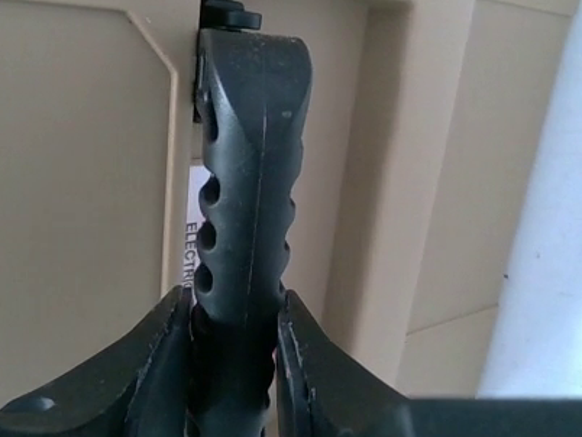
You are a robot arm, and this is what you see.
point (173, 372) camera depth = 0.10 m
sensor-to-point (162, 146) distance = 0.14 m
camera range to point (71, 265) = 0.14 m
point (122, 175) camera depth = 0.14 m
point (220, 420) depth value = 0.12 m
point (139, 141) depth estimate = 0.14 m
